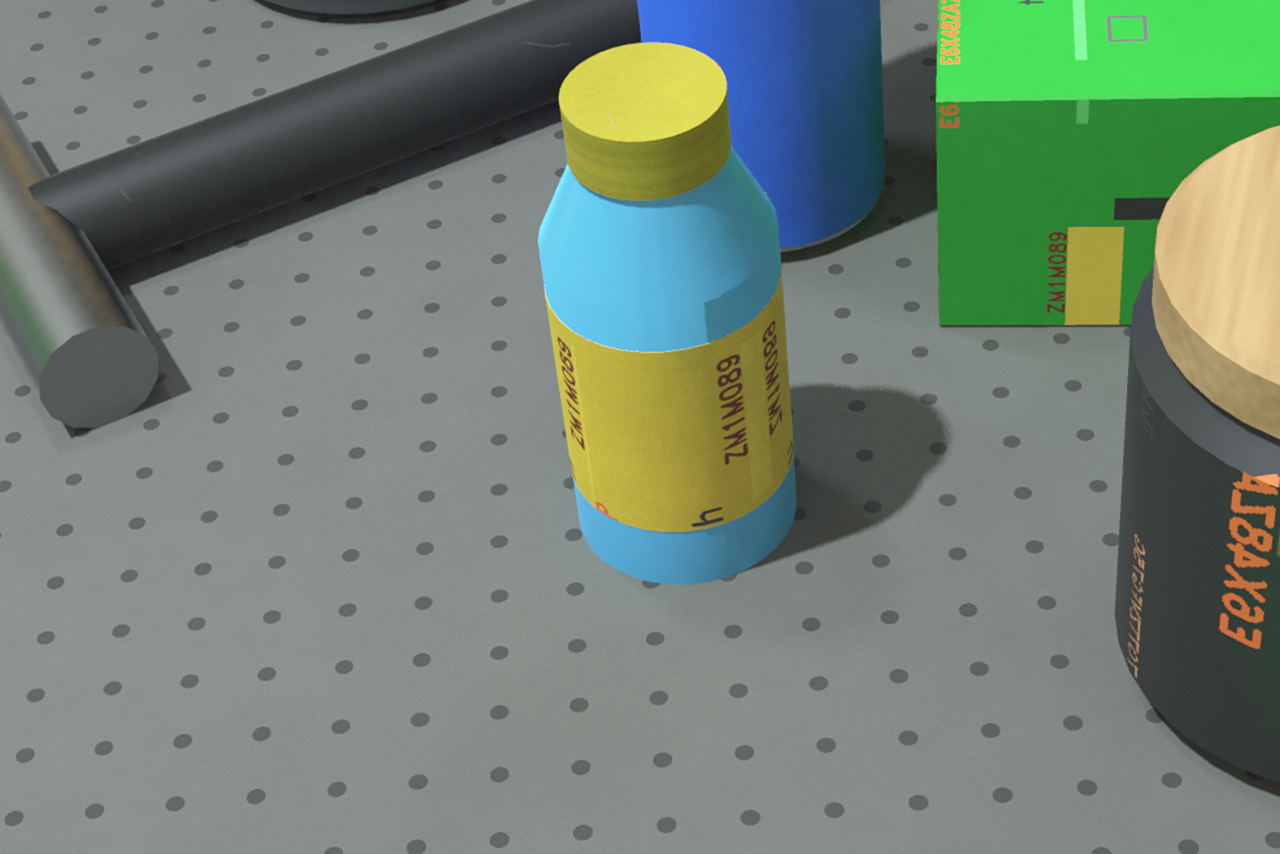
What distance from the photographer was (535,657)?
496 millimetres

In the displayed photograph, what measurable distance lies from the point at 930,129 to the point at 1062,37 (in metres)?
0.085

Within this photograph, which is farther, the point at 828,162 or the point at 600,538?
the point at 828,162

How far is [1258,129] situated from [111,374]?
0.247 meters

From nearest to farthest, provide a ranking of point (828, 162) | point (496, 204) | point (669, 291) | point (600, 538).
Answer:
1. point (669, 291)
2. point (600, 538)
3. point (828, 162)
4. point (496, 204)

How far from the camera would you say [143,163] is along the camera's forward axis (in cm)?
58.4

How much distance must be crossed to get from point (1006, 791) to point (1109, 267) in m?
0.131

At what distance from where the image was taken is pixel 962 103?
51.4 cm

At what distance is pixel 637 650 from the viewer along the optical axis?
0.494 metres

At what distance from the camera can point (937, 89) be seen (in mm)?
517

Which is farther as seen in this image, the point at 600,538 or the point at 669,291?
the point at 600,538

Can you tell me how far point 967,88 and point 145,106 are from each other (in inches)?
9.13

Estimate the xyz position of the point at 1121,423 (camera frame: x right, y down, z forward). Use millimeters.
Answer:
(100, -1, 529)

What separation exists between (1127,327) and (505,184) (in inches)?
6.05

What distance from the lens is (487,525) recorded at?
0.523 m

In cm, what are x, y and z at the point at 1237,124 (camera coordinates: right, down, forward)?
(12.0, -6.1, 51.1)

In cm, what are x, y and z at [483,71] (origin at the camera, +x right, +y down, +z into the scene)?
(-3.7, -8.5, 60.7)

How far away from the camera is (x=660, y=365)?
18.36 inches

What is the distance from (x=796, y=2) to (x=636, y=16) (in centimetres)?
9.6

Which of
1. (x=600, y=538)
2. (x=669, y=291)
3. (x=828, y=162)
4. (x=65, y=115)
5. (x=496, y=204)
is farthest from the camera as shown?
(x=65, y=115)

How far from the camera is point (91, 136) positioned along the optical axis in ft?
2.092

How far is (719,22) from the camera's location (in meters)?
0.533
